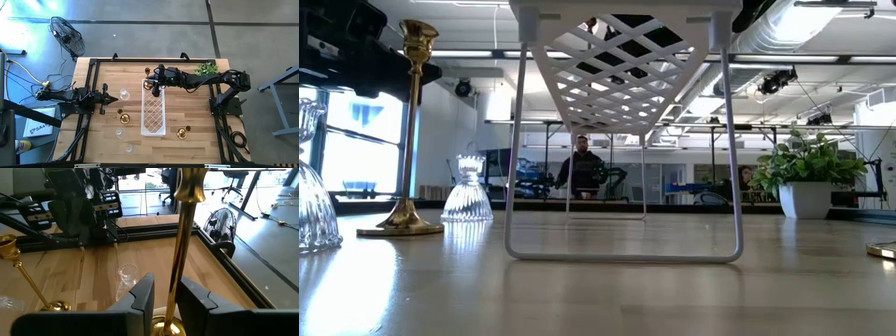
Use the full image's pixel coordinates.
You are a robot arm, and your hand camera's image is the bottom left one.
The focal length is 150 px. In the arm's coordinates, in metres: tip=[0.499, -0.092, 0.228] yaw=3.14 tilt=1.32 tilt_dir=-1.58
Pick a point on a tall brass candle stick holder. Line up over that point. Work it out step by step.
Tall brass candle stick holder: pixel (181, 238)
Where the gripper would land: (161, 328)
Gap right in the picture ~ 0.002 m
Gap up in the picture ~ -0.019 m, ignoring height (the point only appears above the landing spot because of the viewpoint)
Picture right, in the arm's axes = (cos(yaw), sin(yaw)) = (cos(3.14), sin(3.14)) = (-1.000, 0.002)
Picture up, in the arm's axes = (-sin(yaw), cos(yaw)) = (-0.002, -1.000)
Move = gap right * picture right + gap up * picture up = 0.002 * (-1.000, 0.002) + (-0.019) * (-0.002, -1.000) = (-0.002, 0.019) m
Goal = tip + move = (0.499, -0.092) + (-0.002, 0.019) = (0.497, -0.073) m
Distance to move = sqrt((-0.002)**2 + 0.019**2) = 0.019 m
Lined up to begin with (within 0.02 m)? 0.019 < 0.02, so yes
